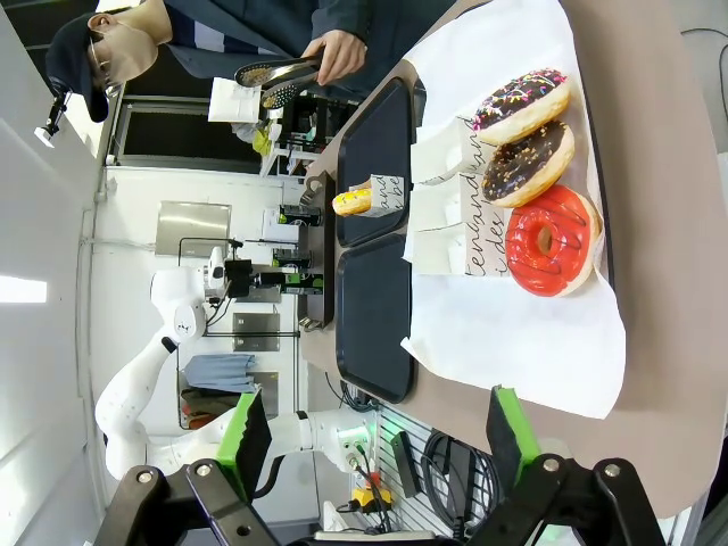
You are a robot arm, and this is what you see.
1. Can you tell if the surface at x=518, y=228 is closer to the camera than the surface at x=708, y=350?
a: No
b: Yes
a
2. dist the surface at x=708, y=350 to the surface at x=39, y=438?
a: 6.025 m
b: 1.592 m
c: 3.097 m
c
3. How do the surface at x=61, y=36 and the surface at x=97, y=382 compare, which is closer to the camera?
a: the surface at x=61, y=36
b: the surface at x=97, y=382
a
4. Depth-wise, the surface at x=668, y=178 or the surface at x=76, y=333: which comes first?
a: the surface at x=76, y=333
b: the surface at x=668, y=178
b
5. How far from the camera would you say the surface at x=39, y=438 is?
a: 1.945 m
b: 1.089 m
a
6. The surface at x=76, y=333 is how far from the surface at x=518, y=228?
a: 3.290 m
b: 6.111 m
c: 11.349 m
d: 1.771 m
a
